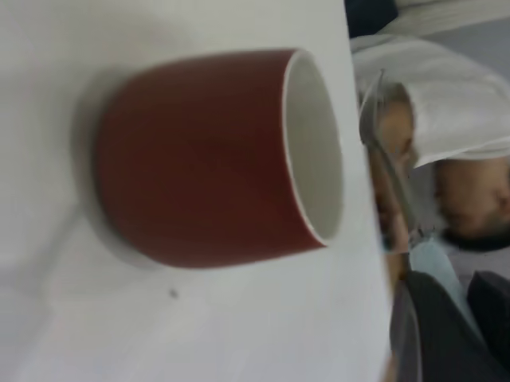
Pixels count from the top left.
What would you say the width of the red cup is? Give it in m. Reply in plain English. Around 0.110 metres across.
